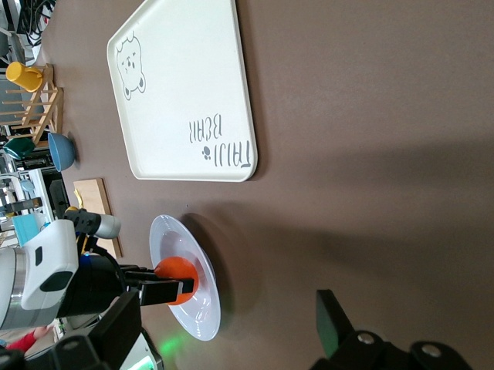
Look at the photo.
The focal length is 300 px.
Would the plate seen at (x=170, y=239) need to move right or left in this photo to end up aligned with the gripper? Right
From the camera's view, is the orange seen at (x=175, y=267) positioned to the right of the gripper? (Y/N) N
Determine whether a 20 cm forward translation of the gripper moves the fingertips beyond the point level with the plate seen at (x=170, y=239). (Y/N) N
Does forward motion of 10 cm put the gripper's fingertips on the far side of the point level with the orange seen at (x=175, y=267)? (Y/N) N
